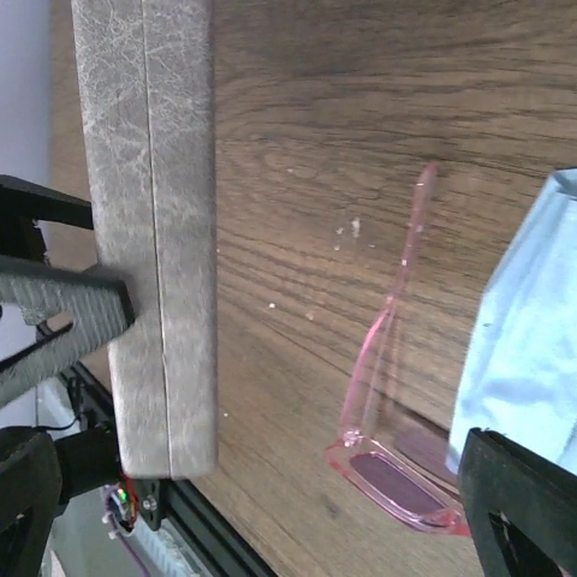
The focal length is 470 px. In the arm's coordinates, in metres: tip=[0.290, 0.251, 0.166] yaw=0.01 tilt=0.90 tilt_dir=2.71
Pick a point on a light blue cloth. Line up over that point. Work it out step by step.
Light blue cloth: pixel (551, 366)
Going straight down, the gripper lands at: (531, 349)
Offset right in the picture ≈ 0.007 m
Offset up in the picture ≈ -0.005 m
Picture right, in the arm's axes = (cos(yaw), sin(yaw)) = (cos(0.01), sin(0.01)) = (1.000, 0.010)
Picture up, in the arm's axes = (-sin(yaw), cos(yaw)) = (-0.010, 1.000)
Move = offset right × picture right + offset up × picture up = 0.007 × (1.000, 0.010) + (-0.005) × (-0.010, 1.000) = (0.007, -0.005) m
New position = tip + move = (0.290, 0.251) + (0.007, -0.005) = (0.297, 0.246) m
Distance to move = √(0.007² + (-0.005)²) = 0.009 m
Already lined up (within 0.02 m)? 0.009 < 0.02, so yes
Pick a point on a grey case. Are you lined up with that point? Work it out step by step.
Grey case: pixel (146, 65)
Going straight down, the gripper lands at: (531, 349)
Offset right in the picture ≈ -0.039 m
Offset up in the picture ≈ 0.087 m
Picture right, in the arm's axes = (cos(yaw), sin(yaw)) = (cos(0.01), sin(0.01)) = (1.000, 0.010)
Picture up, in the arm's axes = (-sin(yaw), cos(yaw)) = (-0.010, 1.000)
Move = offset right × picture right + offset up × picture up = -0.039 × (1.000, 0.010) + 0.087 × (-0.010, 1.000) = (-0.040, 0.087) m
New position = tip + move = (0.290, 0.251) + (-0.040, 0.087) = (0.250, 0.338) m
Distance to move = √((-0.040)² + 0.087²) = 0.096 m
Lined up (within 0.02 m)? 0.096 ≥ 0.02, so no
